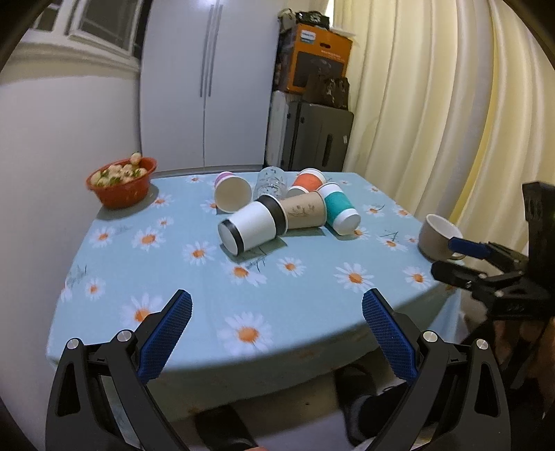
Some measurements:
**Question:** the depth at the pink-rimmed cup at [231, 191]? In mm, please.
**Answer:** 399

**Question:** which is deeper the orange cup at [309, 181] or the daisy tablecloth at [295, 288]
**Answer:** orange cup

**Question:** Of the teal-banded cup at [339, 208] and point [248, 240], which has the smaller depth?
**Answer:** point [248, 240]

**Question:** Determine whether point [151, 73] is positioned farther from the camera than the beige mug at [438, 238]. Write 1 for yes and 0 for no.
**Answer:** 1

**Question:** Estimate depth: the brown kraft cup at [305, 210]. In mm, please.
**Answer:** 366

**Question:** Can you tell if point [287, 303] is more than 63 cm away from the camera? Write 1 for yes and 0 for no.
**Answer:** 0

